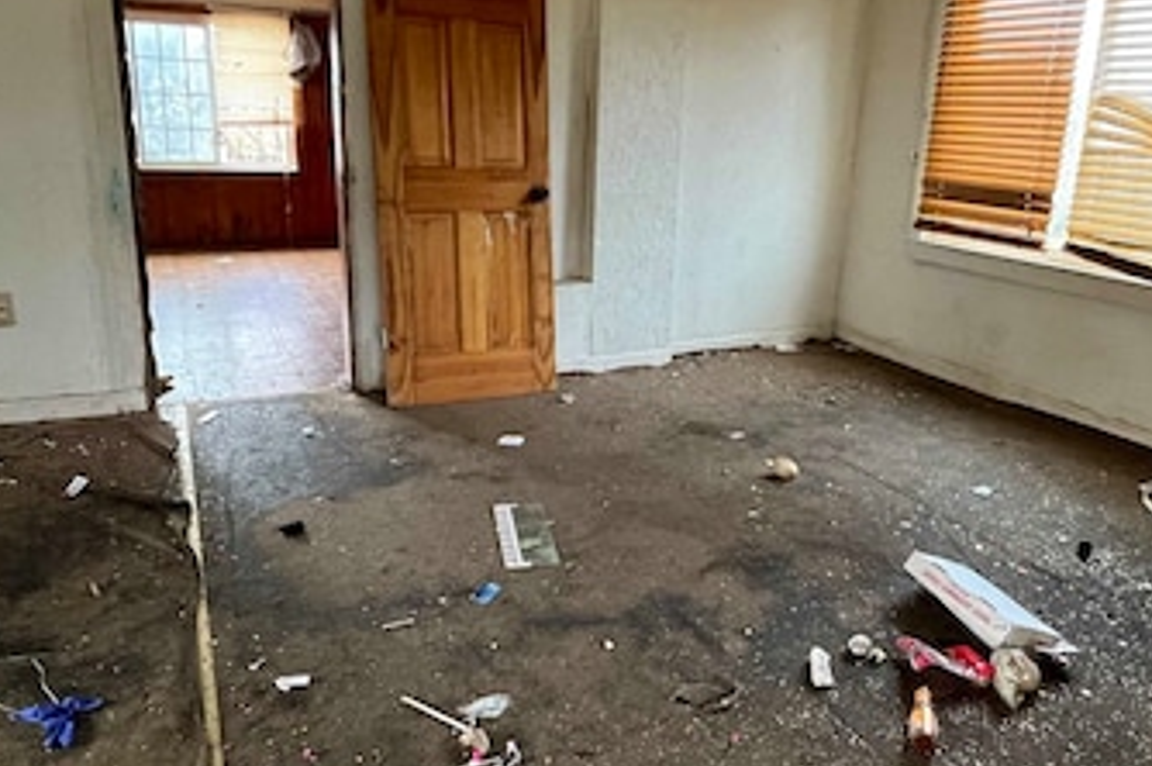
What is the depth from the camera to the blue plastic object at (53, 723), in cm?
188.1
